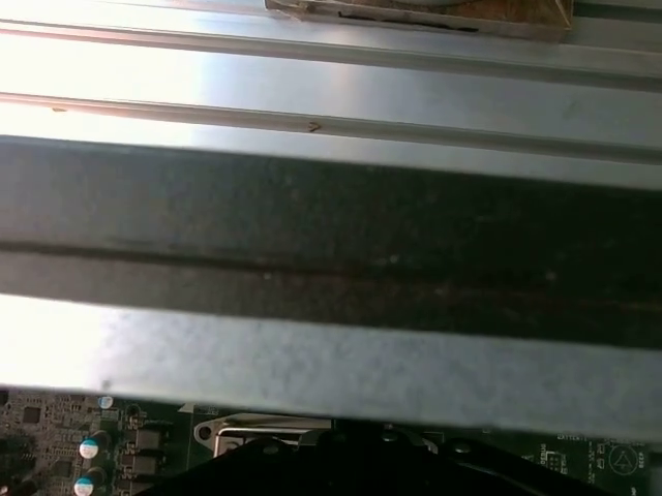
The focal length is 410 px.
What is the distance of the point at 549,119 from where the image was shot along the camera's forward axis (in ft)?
0.700

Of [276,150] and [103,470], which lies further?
[276,150]

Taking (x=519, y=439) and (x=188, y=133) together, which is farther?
(x=188, y=133)

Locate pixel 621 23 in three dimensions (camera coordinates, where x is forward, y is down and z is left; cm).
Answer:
(21.8, -12.3, -15.7)

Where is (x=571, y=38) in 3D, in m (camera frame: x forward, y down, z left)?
(0.217, -0.114, -0.130)

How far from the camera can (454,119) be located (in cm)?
21.2

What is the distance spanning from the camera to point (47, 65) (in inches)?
8.36

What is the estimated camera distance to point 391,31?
0.217 meters

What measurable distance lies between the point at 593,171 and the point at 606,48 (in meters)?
0.068

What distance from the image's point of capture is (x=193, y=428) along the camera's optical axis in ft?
0.568

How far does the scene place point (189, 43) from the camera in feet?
0.705

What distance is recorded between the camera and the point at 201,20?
21.6 centimetres

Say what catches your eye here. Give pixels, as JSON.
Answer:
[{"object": "dark case wall", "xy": [331, 237]}, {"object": "socket", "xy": [259, 432]}]

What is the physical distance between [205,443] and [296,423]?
0.129 feet

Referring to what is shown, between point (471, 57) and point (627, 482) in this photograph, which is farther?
point (471, 57)

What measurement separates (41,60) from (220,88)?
95mm

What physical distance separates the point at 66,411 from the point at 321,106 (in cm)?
18.4

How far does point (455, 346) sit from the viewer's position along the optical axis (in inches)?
1.18
